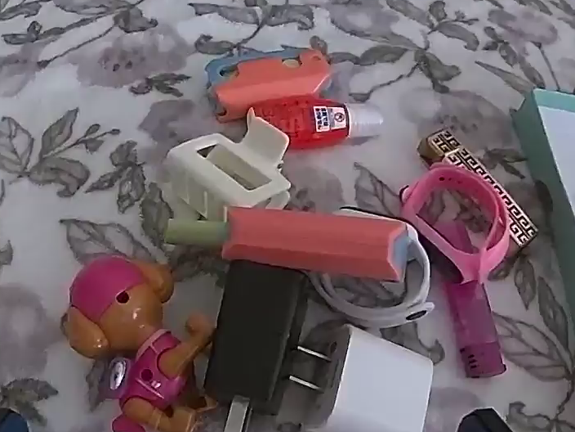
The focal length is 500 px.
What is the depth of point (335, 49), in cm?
30.7
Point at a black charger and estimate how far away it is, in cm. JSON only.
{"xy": [256, 341], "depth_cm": 18.0}
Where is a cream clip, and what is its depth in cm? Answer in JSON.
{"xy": [223, 173], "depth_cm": 22.2}
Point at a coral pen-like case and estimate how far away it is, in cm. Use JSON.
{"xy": [317, 239], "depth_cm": 17.7}
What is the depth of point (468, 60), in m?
0.311
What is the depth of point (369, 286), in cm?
23.2
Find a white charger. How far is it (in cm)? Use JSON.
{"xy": [374, 390], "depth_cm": 17.9}
